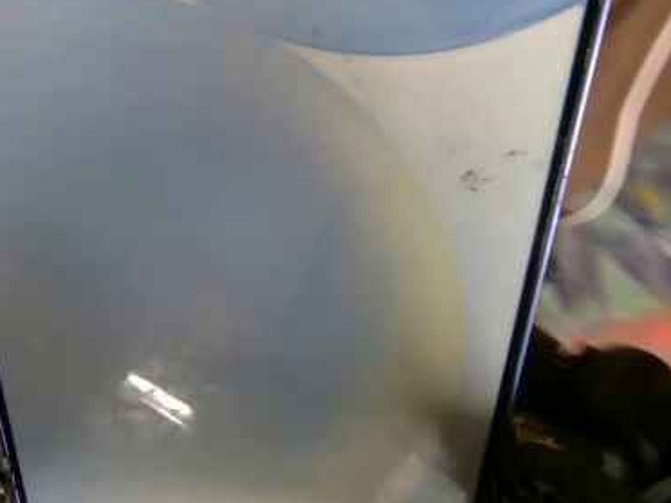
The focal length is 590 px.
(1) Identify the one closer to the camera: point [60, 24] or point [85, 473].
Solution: point [60, 24]
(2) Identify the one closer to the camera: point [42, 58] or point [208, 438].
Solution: point [42, 58]
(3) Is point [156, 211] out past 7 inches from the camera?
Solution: No
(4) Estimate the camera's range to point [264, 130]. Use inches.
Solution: 2.6
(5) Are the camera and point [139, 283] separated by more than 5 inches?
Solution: No
